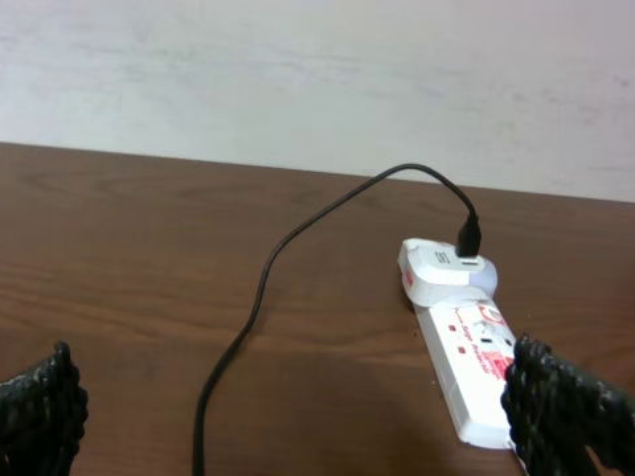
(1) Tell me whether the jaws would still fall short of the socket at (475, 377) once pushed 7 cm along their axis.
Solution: Yes
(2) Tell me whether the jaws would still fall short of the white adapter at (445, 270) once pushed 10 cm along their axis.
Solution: Yes
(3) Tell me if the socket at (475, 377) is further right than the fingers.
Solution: Yes
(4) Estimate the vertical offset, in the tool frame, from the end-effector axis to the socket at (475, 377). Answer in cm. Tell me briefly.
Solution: It's 13.2 cm down.
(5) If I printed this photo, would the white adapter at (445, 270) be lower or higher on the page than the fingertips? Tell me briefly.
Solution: The white adapter at (445, 270) is higher in the photo.
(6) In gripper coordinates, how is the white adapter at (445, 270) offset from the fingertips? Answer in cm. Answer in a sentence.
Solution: Move the gripper 12.2 cm right, 9.3 cm down and 22.4 cm forward.
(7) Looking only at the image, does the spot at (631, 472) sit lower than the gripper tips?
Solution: Yes.
